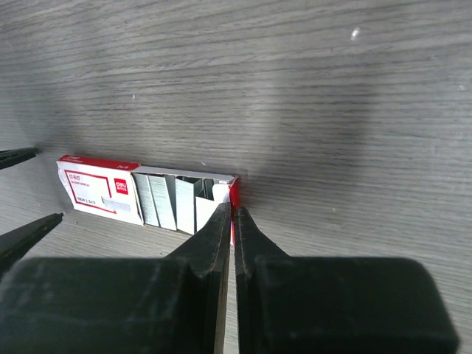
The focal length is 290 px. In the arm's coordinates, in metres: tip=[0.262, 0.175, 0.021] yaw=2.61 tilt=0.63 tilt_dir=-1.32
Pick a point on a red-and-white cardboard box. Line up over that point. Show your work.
Red-and-white cardboard box: at (99, 193)
Where the gripper would land: (231, 211)
Error right in the image: about -0.093 m
Error up in the image: about -0.011 m, ignoring height (the point only appears above the landing spot because of the viewpoint)
Image right, in the arm's axes = (cos(yaw), sin(yaw)) = (cos(2.61), sin(2.61)) = (-0.862, 0.507)
Image up, in the arm's axes = (-sin(yaw), cos(yaw)) = (-0.507, -0.862)
Move = error right * image right + error up * image up = -0.093 * (-0.862, 0.507) + (-0.011) * (-0.507, -0.862) = (0.086, -0.038) m
New position = tip + move = (0.262, 0.175) + (0.086, -0.038) = (0.348, 0.137) m
Distance to move = sqrt(0.086^2 + (-0.038)^2) = 0.094 m
Lined up before moving (within 0.02 m)? 0.094 >= 0.02, so no
